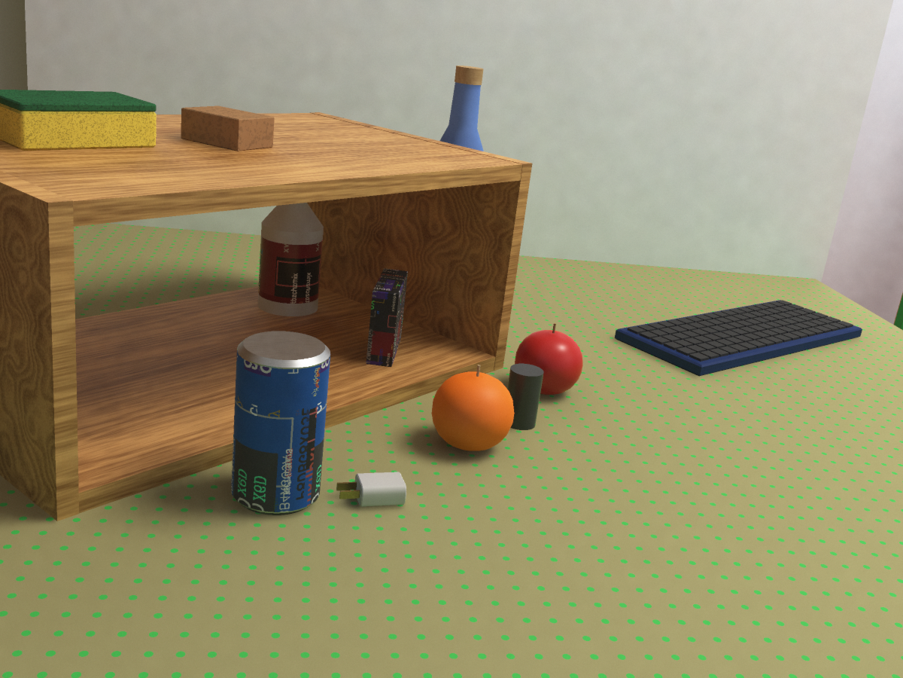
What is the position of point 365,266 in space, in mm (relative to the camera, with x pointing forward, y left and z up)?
(1111, 101, 86)

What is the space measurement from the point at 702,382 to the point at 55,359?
27.45 inches

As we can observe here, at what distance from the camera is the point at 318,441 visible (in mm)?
687

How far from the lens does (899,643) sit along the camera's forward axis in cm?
62.8

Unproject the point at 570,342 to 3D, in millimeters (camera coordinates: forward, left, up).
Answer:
(947, -119, -3)

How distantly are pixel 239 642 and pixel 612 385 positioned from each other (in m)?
0.563

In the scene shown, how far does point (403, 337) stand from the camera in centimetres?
103.3

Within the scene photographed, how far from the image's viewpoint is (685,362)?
1081mm

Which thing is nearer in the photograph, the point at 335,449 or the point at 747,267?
the point at 335,449

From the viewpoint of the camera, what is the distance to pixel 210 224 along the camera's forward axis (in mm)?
1419

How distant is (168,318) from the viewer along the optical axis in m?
1.003

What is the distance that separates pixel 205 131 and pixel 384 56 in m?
0.593

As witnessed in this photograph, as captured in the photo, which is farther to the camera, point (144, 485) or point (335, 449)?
point (335, 449)

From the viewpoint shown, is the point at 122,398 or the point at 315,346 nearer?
the point at 315,346

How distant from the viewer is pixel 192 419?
0.783 metres

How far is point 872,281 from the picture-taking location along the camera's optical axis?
358.1 cm

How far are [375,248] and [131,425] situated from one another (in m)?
0.412
